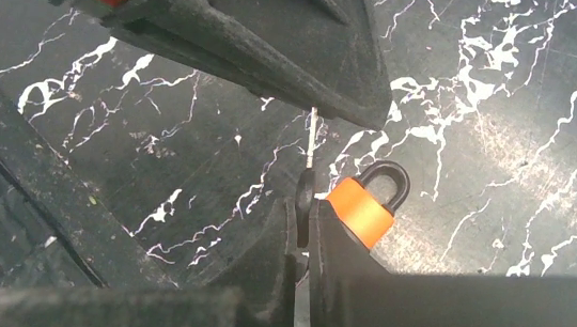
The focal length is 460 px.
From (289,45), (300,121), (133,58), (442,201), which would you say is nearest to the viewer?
(289,45)

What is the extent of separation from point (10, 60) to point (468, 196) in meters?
0.353

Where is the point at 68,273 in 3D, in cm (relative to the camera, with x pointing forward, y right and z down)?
(31.6, -14.5, 7.2)

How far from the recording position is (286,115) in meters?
0.329

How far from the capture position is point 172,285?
0.304 m

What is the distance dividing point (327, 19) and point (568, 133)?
26.3cm

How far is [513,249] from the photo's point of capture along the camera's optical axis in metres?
0.290

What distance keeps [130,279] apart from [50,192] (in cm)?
8.7

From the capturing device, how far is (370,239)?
0.924ft

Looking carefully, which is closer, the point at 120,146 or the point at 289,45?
the point at 289,45

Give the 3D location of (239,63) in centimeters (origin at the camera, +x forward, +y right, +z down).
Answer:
(10.2, -1.1, -2.2)

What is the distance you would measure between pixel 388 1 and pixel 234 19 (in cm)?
27.8

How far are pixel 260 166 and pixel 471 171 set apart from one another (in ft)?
0.471

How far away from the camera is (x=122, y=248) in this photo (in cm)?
31.7

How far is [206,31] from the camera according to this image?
90 mm

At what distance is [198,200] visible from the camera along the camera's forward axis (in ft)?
1.043

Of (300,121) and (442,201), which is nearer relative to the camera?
(442,201)

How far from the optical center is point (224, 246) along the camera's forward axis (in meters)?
0.308

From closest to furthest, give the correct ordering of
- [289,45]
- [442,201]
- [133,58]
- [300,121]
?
[289,45]
[442,201]
[300,121]
[133,58]

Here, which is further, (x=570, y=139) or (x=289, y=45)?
(x=570, y=139)

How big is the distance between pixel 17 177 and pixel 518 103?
359mm

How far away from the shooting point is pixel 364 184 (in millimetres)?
306

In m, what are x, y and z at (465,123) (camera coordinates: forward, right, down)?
(0.315, 0.123, -0.028)
